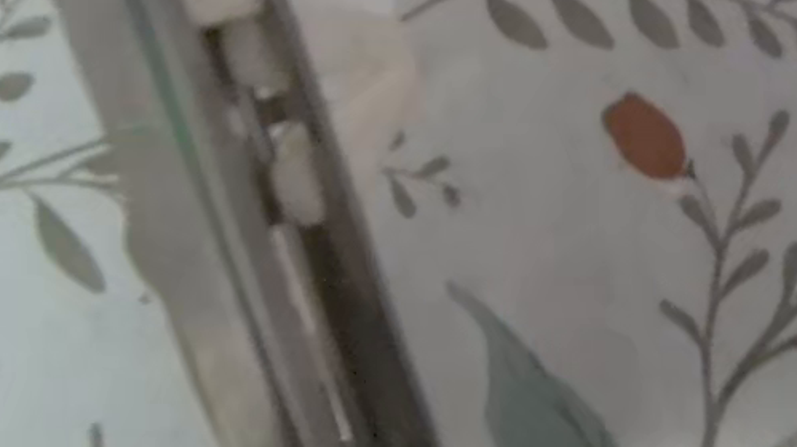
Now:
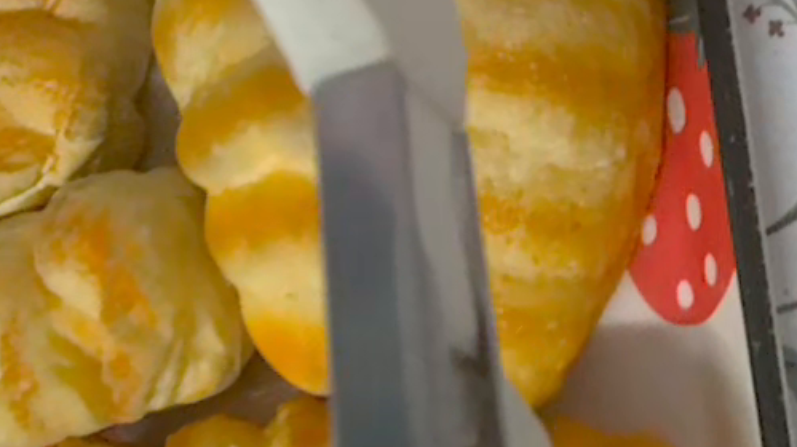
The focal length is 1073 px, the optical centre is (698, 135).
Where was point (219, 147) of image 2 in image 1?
out of view
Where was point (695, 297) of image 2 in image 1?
out of view
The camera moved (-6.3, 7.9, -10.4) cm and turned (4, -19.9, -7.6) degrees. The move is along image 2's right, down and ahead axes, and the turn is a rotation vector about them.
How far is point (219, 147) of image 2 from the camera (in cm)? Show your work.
Match in image 1: out of view, so can't triangulate
Estimated depth ≈ 25.4 cm
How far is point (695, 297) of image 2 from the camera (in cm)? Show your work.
Match in image 1: out of view, so can't triangulate
Estimated depth ≈ 24.4 cm
